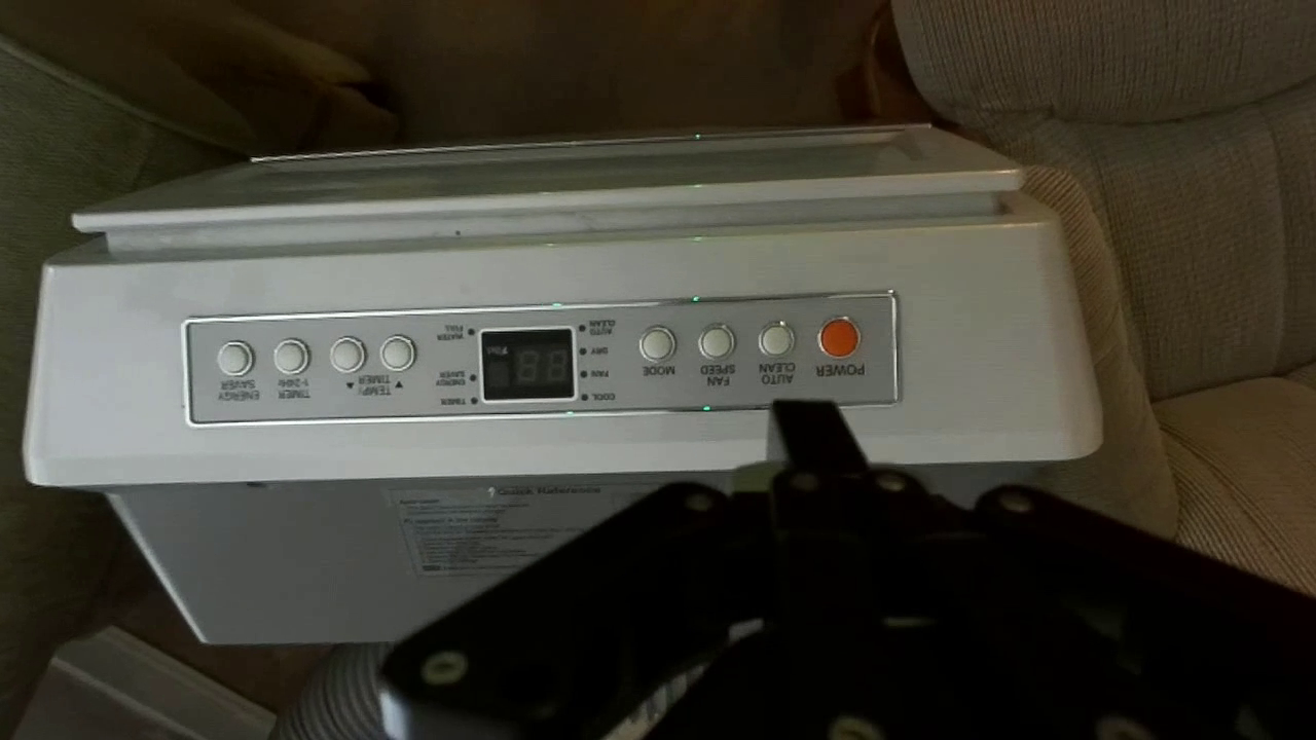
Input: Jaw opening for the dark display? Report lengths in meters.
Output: 0.040m
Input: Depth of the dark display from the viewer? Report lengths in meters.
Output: 0.329m
